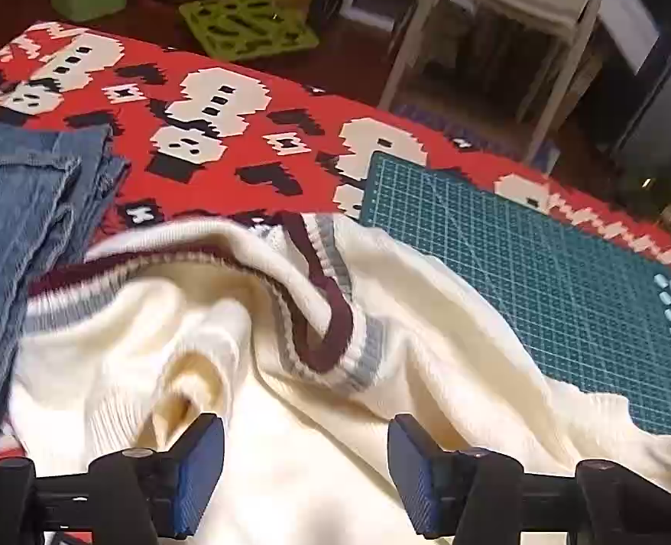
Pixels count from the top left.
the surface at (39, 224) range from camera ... 25.5 cm
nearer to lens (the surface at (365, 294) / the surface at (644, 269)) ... the surface at (365, 294)
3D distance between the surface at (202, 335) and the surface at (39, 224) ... 12.6 cm
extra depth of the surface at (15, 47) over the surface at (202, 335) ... 20.4 cm
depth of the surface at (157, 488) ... 9.3 cm
